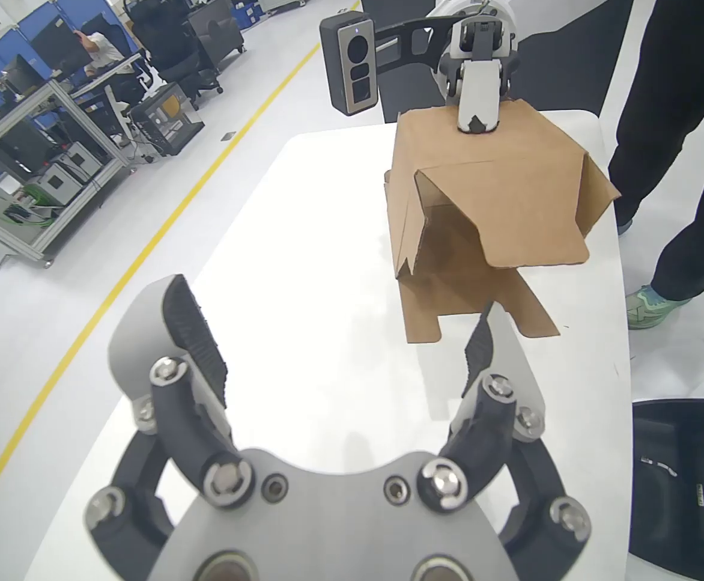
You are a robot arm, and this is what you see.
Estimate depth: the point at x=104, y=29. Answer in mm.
2607 millimetres
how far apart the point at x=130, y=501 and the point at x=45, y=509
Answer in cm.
184.2 centimetres
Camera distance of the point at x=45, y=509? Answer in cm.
103.4 centimetres
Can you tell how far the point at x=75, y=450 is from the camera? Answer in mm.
1145 millimetres
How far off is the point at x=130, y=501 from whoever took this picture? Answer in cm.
5.9 centimetres
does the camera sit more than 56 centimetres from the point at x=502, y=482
No
